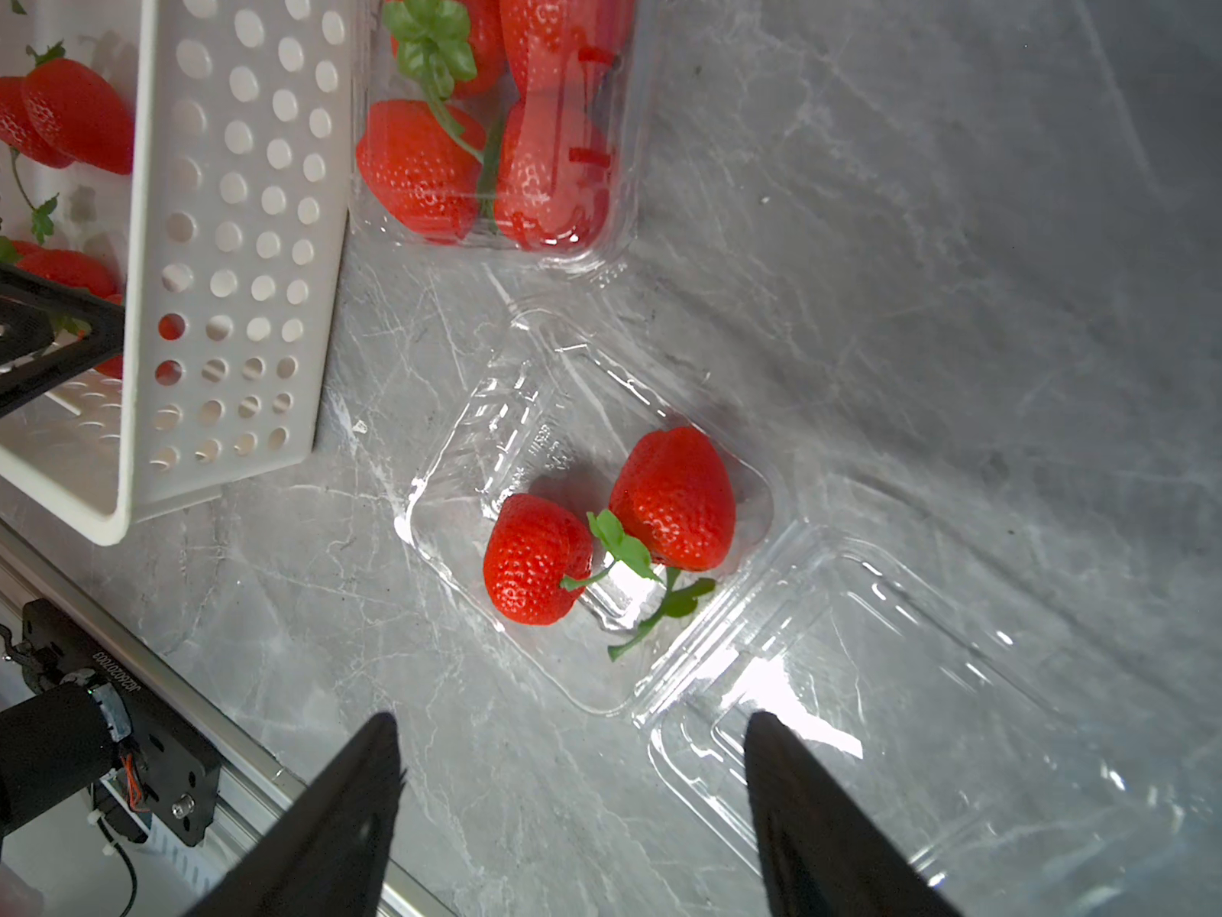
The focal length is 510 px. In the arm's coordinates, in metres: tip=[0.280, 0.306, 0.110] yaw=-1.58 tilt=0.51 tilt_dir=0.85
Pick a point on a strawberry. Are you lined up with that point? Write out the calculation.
Strawberry: pixel (539, 549)
Where the gripper would land: (670, 584)
Error right in the picture ≈ -0.043 m
Error up in the picture ≈ 0.008 m
Picture right, in the arm's axes = (cos(yaw), sin(yaw)) = (cos(-1.58), sin(-1.58)) = (-0.009, -1.000)
Picture up, in the arm's axes = (-sin(yaw), cos(yaw)) = (1.000, -0.009)
Move = error right × picture right + error up × picture up = -0.043 × (-0.009, -1.000) + 0.008 × (1.000, -0.009) = (0.008, 0.043) m
Goal = tip + move = (0.280, 0.306) + (0.008, 0.043) = (0.288, 0.349) m
Length of the move = √(0.008² + 0.043²) = 0.044 m
Lined up (within 0.02 m)? 0.044 ≥ 0.02, so no
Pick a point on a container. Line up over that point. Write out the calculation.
Container: pixel (936, 698)
Where the gripper would land: (670, 584)
Error right in the picture ≈ 0.079 m
Error up in the picture ≈ -0.029 m
Picture right, in the arm's axes = (cos(yaw), sin(yaw)) = (cos(-1.58), sin(-1.58)) = (-0.009, -1.000)
Picture up, in the arm's axes = (-sin(yaw), cos(yaw)) = (1.000, -0.009)
Move = error right × picture right + error up × picture up = 0.079 × (-0.009, -1.000) + (-0.029) × (1.000, -0.009) = (-0.030, -0.079) m
Goal = tip + move = (0.280, 0.306) + (-0.030, -0.079) = (0.250, 0.227) m
Length of the move = √((-0.030)² + (-0.079)²) = 0.085 m
Lined up before the move (within 0.02 m)? 0.085 ≥ 0.02, so no
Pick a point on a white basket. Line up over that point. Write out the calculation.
White basket: pixel (218, 231)
Where the gripper would land: (670, 584)
Error right in the picture ≈ -0.151 m
Error up in the picture ≈ 0.107 m
Picture right, in the arm's axes = (cos(yaw), sin(yaw)) = (cos(-1.58), sin(-1.58)) = (-0.009, -1.000)
Picture up, in the arm's axes = (-sin(yaw), cos(yaw)) = (1.000, -0.009)
Move = error right × picture right + error up × picture up = -0.151 × (-0.009, -1.000) + 0.107 × (1.000, -0.009) = (0.108, 0.150) m
Goal = tip + move = (0.280, 0.306) + (0.108, 0.150) = (0.388, 0.456) m
Length of the move = √(0.108² + 0.150²) = 0.185 m
Lined up before the move (within 0.02 m)? 0.185 ≥ 0.02, so no
